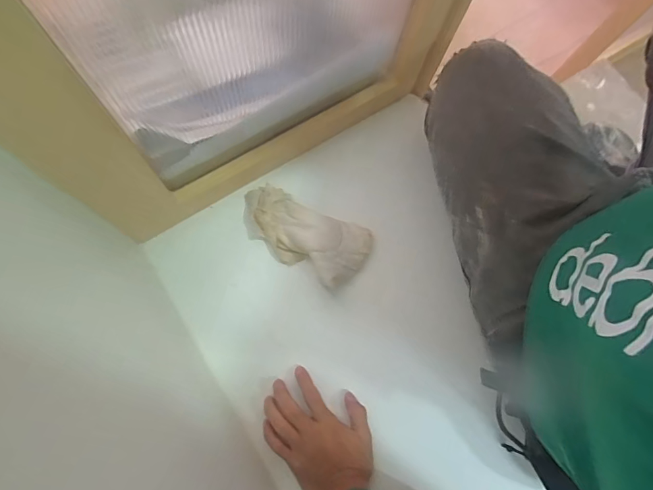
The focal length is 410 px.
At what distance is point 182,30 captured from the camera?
22.91 inches

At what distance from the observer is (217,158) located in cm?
55.3

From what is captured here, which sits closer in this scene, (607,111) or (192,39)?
(192,39)

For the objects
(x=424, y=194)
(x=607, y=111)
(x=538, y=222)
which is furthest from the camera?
(x=607, y=111)

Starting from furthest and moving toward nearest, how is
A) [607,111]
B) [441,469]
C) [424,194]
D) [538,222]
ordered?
[607,111] > [424,194] > [441,469] > [538,222]

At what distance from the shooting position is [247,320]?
1.886ft

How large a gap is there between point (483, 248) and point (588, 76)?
713 mm

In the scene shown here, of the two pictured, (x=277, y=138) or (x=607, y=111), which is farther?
(x=607, y=111)

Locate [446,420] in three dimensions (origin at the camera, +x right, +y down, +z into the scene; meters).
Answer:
(0.169, 0.247, 0.572)

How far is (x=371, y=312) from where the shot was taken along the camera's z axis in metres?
0.62

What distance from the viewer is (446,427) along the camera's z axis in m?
0.57

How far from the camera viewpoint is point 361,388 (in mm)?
570

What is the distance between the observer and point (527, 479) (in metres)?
0.54

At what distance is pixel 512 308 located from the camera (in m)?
0.47

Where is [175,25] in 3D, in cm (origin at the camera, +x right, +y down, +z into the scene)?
(-21.2, -30.8, 57.9)

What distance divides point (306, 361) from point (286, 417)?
0.08 metres

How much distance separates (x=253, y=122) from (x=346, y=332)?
1.071ft

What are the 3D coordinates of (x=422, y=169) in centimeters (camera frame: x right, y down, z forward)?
(14.8, -11.6, 63.5)

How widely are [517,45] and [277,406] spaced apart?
1.65 metres

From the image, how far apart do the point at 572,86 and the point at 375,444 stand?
2.865ft

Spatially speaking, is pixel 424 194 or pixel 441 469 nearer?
pixel 441 469

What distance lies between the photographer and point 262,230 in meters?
0.59

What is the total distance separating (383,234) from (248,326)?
9.87 inches
